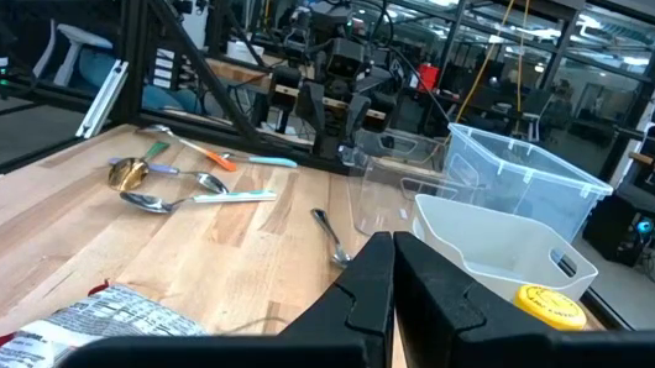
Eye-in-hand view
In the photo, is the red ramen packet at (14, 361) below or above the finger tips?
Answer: below
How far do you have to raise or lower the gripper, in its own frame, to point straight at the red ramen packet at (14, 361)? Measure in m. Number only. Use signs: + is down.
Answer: 0.112
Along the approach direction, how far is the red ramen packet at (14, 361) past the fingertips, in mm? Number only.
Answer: 73
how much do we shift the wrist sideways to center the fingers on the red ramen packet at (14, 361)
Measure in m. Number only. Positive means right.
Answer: -0.202
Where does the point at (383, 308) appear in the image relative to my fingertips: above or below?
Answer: below
